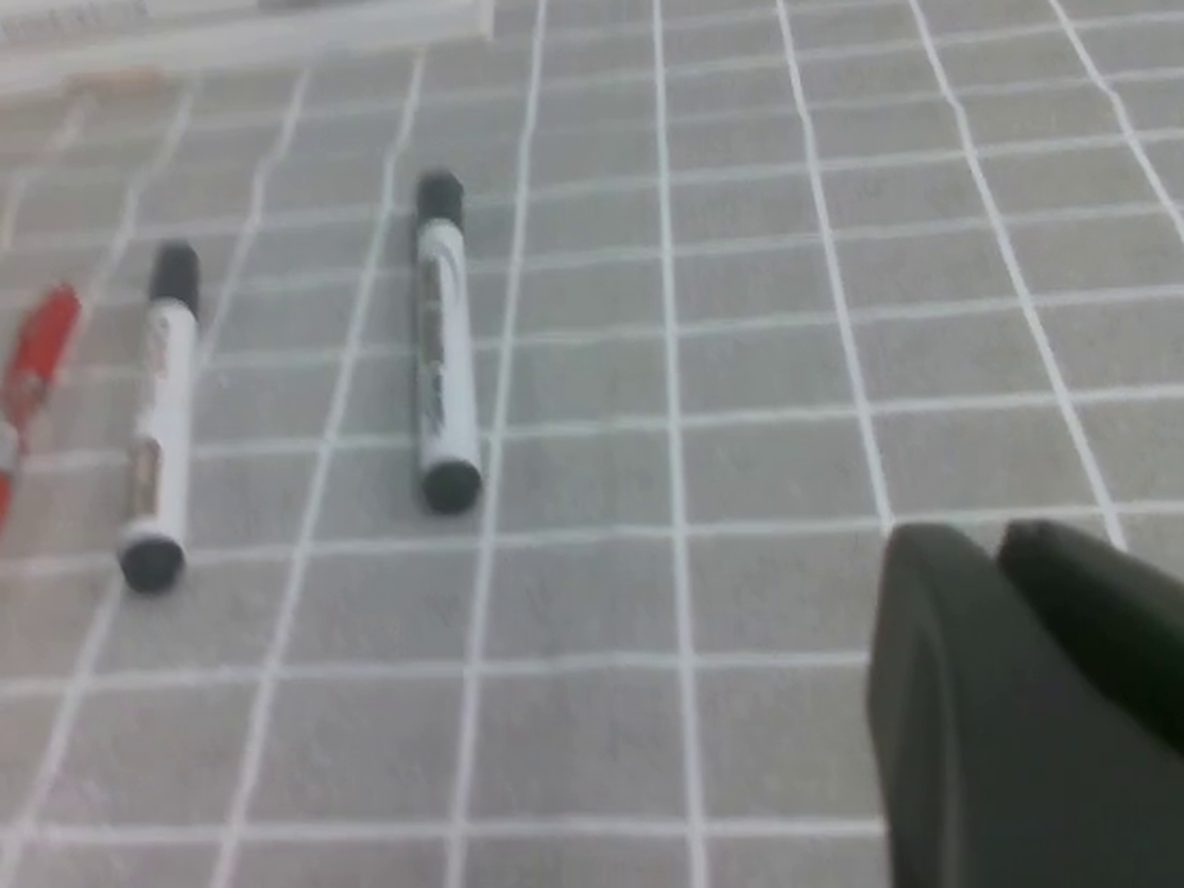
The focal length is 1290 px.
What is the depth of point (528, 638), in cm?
29.4
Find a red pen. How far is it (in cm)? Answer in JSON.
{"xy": [41, 339], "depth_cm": 40.9}
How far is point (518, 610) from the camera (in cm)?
30.1
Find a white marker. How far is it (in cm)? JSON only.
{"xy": [157, 522], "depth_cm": 32.5}
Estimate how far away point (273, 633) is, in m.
0.309
